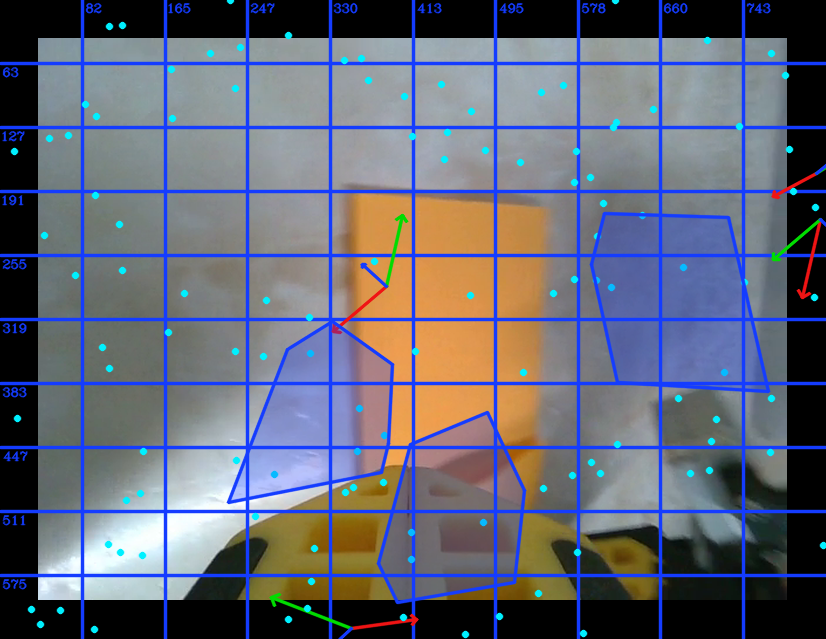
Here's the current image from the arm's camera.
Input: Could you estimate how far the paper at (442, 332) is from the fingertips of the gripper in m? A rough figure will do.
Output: ~0.07 m
